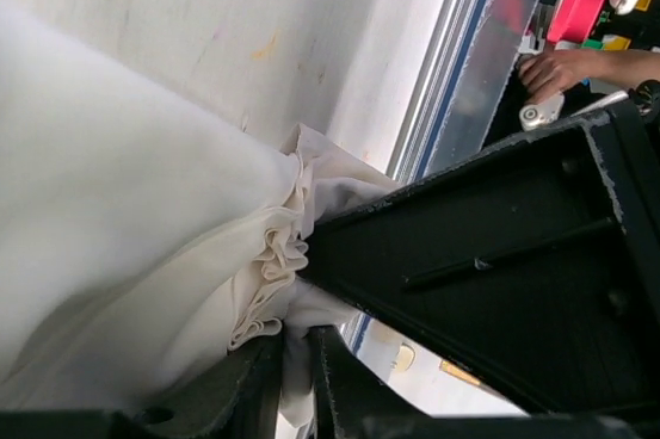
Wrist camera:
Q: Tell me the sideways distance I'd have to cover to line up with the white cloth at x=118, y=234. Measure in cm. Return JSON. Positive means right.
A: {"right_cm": -2.3}
